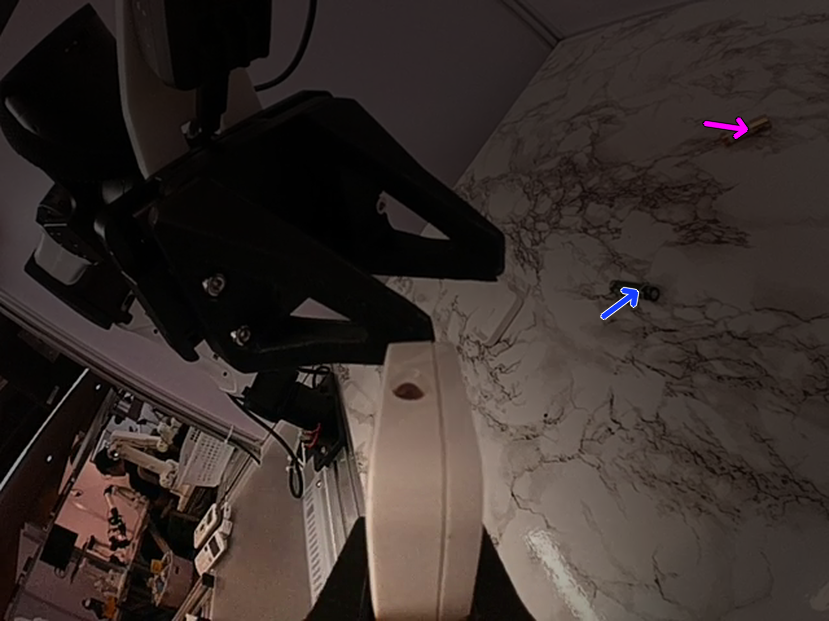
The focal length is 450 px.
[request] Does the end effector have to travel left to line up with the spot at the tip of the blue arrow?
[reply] No
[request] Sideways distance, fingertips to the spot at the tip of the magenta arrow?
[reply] 25.5 cm right
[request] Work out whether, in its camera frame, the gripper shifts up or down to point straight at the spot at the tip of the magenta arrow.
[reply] Up
